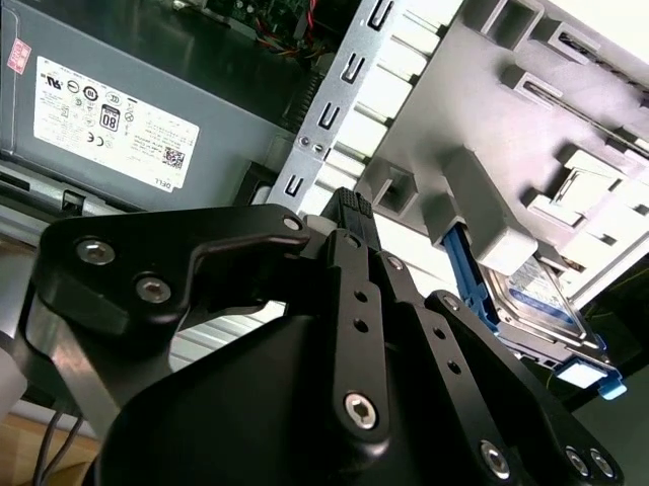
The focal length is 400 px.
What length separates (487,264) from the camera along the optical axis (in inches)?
9.71

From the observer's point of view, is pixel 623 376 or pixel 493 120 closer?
pixel 493 120

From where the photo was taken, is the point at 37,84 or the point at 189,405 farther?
the point at 37,84

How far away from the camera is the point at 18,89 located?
0.190 m

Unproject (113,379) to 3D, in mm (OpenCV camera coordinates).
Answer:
(-34, 23, 65)

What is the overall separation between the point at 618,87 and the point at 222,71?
30.3 cm

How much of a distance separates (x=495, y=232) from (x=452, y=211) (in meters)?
0.114

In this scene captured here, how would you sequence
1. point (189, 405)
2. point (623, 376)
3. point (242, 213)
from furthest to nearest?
point (623, 376)
point (242, 213)
point (189, 405)

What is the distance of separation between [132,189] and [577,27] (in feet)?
1.074

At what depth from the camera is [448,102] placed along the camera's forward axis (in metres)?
0.329

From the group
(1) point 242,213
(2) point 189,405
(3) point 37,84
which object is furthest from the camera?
(3) point 37,84

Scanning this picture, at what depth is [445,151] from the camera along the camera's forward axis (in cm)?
35.2

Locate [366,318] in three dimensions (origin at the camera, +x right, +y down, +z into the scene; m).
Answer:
(0.010, 0.017, 0.088)

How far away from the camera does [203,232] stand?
0.093 m

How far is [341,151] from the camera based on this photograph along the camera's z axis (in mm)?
364

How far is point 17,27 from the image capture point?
0.175 m

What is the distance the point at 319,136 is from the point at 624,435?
1.956 m

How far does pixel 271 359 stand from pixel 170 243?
3.3 centimetres

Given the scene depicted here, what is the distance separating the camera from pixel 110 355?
68mm

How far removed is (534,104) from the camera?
32.5 centimetres

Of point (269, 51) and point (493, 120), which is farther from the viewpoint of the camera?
point (493, 120)

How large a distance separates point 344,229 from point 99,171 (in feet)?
0.489

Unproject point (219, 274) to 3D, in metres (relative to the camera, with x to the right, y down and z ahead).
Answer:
(-0.025, 0.008, 0.098)
